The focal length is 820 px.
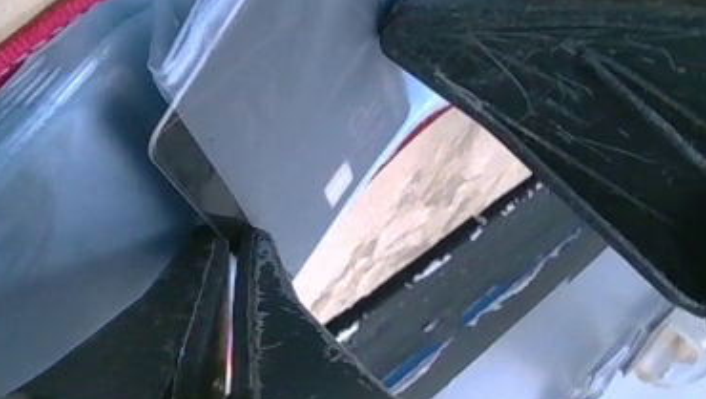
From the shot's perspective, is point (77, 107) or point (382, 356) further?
point (382, 356)

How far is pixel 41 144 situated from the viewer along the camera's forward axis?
11.1 centimetres

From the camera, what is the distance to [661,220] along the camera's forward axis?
6.39 inches

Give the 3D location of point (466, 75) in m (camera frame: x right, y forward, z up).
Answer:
(0.021, 0.155, 0.024)

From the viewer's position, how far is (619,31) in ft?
0.462

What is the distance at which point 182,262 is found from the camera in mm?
121

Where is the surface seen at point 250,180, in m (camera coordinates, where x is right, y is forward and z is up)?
(-0.018, 0.146, 0.004)

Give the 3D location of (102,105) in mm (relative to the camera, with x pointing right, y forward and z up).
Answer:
(-36, 115, 14)

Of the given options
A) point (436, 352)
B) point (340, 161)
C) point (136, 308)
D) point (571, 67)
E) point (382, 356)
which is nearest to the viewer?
point (136, 308)

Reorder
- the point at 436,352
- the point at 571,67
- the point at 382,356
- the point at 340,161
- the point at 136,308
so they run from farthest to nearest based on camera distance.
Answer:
the point at 436,352 → the point at 382,356 → the point at 340,161 → the point at 571,67 → the point at 136,308

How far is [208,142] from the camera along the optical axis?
0.130 metres

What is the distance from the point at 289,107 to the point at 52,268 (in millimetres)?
49

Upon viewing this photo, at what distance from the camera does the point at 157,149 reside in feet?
0.395

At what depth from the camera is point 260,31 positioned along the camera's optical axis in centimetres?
12.7

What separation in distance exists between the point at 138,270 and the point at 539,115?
7.8 cm

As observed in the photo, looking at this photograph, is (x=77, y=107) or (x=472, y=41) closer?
(x=77, y=107)

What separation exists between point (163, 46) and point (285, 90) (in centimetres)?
3.0

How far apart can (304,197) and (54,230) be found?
5.7 cm

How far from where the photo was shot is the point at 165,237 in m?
0.143

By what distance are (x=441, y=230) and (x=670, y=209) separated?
0.123 metres

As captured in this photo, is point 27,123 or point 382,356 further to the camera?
point 382,356

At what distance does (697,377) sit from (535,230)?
0.739m

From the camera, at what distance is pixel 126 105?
120 millimetres
